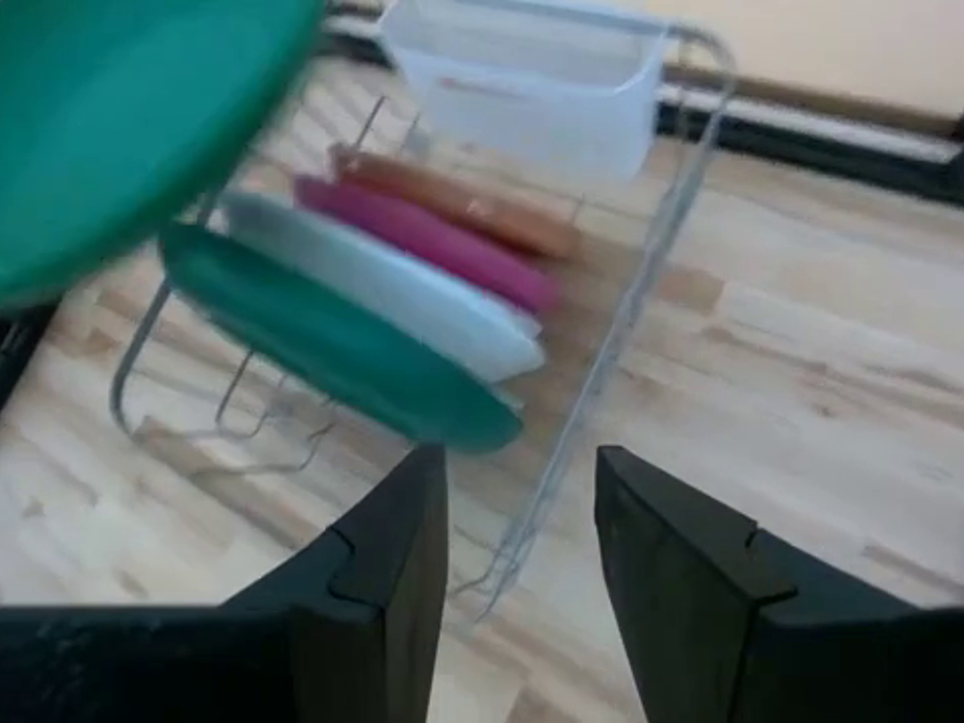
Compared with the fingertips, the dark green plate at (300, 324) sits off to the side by 9 cm to the left.
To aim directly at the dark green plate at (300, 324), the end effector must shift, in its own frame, down.
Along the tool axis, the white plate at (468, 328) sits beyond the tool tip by 22 cm.
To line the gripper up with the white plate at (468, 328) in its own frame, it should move 1 cm to the left and 4 cm down.
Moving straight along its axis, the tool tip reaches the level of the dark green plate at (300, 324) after 20 cm.
